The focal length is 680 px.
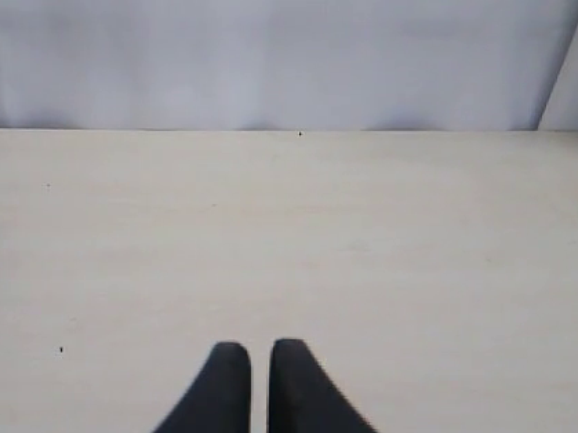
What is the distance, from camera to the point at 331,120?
735mm

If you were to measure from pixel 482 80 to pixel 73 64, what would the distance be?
1.385 ft

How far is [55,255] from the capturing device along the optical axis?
485 millimetres

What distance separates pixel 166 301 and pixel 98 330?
0.168ft

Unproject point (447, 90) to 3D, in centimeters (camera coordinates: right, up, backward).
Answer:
(16.7, 13.4, -74.2)

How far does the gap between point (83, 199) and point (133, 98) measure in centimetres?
16.2

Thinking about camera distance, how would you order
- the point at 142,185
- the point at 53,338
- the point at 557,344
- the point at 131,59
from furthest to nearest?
the point at 131,59
the point at 142,185
the point at 557,344
the point at 53,338

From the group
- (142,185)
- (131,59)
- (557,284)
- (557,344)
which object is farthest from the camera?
(131,59)

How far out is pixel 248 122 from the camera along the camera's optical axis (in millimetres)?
718

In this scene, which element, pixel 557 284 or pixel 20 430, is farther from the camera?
pixel 557 284

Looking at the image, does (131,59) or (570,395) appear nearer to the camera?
(570,395)

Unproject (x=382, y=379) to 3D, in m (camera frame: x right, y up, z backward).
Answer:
(0.055, -0.096, -0.403)

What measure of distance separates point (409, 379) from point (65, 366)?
0.201 meters

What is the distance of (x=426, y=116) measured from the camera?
2.472ft

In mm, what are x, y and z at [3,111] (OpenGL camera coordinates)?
(-286, 106, -670)

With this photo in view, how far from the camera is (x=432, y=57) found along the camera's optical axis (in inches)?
28.33

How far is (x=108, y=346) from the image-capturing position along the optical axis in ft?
1.330

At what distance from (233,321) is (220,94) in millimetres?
326

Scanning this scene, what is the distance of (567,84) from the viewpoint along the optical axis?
0.755 metres

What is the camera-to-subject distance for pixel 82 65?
2.161ft

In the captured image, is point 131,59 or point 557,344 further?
point 131,59

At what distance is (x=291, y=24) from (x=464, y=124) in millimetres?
228

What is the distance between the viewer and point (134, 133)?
68.7 centimetres
